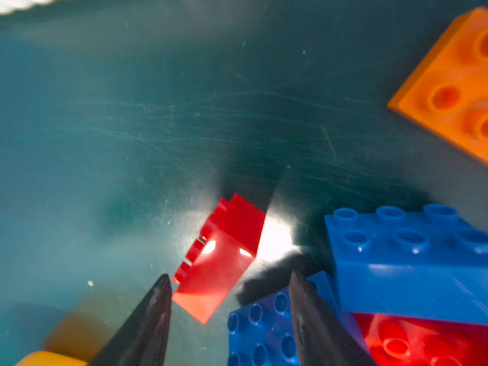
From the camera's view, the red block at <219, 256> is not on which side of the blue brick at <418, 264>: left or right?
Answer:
right
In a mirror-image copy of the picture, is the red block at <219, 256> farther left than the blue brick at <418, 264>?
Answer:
no
